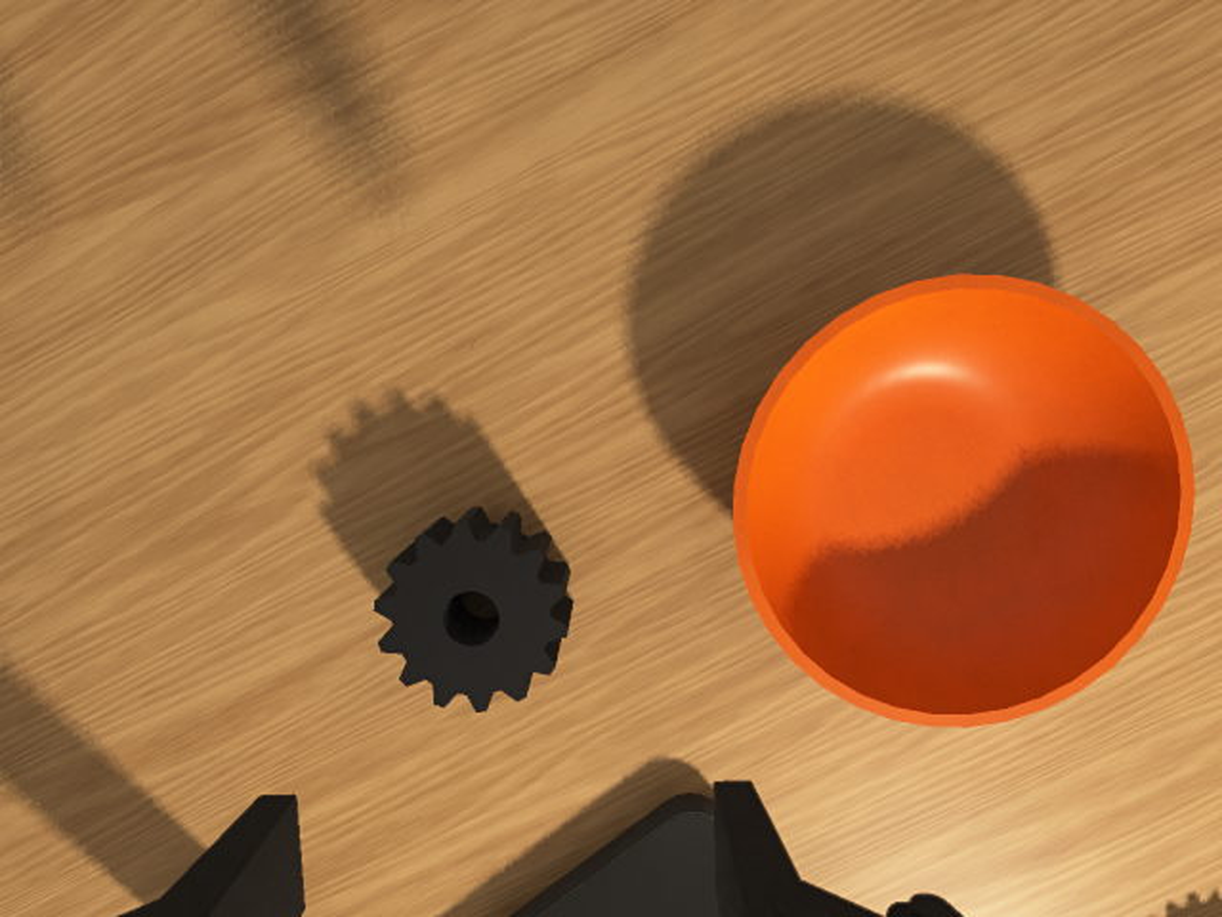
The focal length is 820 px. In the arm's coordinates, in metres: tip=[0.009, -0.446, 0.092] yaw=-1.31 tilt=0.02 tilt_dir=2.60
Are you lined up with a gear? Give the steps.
Gear: pixel (463, 635)
Spot straight below the gripper: (551, 656)
Error right in the picture ≈ -0.020 m
Error up in the picture ≈ 0.011 m
Picture right, in the arm's axes = (cos(yaw), sin(yaw)) = (cos(-1.31), sin(-1.31)) = (0.258, -0.966)
Picture up, in the arm's axes = (-sin(yaw), cos(yaw)) = (0.966, 0.258)
Move = error right × picture right + error up × picture up = -0.020 × (0.258, -0.966) + 0.011 × (0.966, 0.258) = (0.005, 0.022) m
Goal = tip + move = (0.009, -0.446) + (0.005, 0.022) = (0.014, -0.424) m
Distance to move = √(0.005² + 0.022²) = 0.023 m
Lined up (within 0.02 m)? 0.023 ≥ 0.02, so no
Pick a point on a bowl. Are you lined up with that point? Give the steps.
Bowl: pixel (963, 501)
Spot straight below the gripper: (551, 656)
Error right in the picture ≈ 0.105 m
Error up in the picture ≈ 0.038 m
Picture right, in the arm's axes = (cos(yaw), sin(yaw)) = (cos(-1.31), sin(-1.31)) = (0.258, -0.966)
Picture up, in the arm's axes = (-sin(yaw), cos(yaw)) = (0.966, 0.258)
Move = error right × picture right + error up × picture up = 0.105 × (0.258, -0.966) + 0.038 × (0.966, 0.258) = (0.064, -0.092) m
Goal = tip + move = (0.009, -0.446) + (0.064, -0.092) = (0.073, -0.538) m
Distance to move = √(0.064² + (-0.092)²) = 0.112 m
Lined up (within 0.02 m)? 0.112 ≥ 0.02, so no
